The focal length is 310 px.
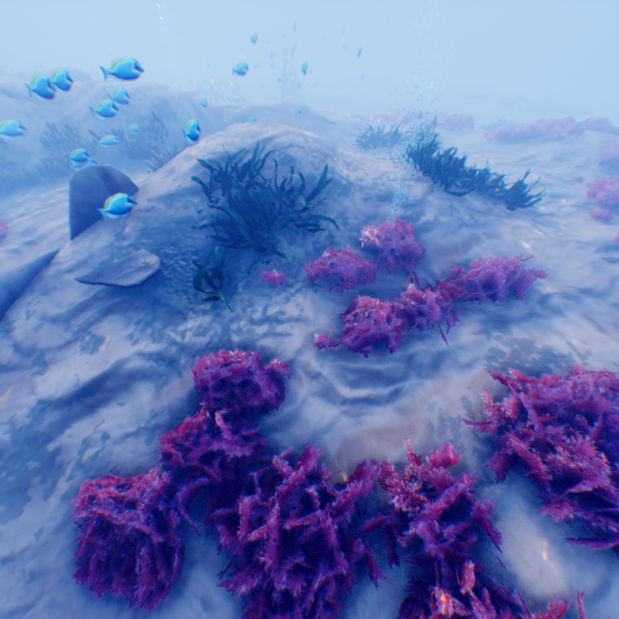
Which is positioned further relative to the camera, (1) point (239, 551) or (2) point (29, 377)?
(2) point (29, 377)

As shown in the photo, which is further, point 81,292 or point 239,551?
point 81,292

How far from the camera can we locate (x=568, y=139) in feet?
46.4

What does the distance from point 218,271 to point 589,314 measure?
6748 mm

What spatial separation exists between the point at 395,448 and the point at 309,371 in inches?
62.8

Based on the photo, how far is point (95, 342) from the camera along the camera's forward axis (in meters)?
5.19

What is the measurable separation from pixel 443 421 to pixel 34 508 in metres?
5.59

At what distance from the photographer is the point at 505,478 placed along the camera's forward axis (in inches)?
150

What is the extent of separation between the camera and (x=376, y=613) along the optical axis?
3348 millimetres

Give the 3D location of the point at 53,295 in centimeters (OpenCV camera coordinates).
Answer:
(-482, -26, 583)

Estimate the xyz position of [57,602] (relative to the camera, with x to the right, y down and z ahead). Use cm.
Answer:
(-298, 346, 366)

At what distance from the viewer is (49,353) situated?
5.20m

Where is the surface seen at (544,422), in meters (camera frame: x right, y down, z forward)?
(2.93, 1.41, 3.87)

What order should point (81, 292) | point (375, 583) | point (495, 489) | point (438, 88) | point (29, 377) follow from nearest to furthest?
point (375, 583) < point (495, 489) < point (29, 377) < point (81, 292) < point (438, 88)

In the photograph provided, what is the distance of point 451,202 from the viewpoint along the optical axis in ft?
25.0

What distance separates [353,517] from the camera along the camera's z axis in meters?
3.79

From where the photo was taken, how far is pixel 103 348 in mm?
5113

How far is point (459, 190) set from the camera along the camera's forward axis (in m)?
8.49

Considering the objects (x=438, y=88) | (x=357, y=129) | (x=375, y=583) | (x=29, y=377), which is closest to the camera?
(x=375, y=583)

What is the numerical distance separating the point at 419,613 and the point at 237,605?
2005 mm

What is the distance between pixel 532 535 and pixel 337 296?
165 inches

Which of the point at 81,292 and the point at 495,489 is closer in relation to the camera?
the point at 495,489

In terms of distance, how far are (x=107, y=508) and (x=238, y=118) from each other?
1574cm
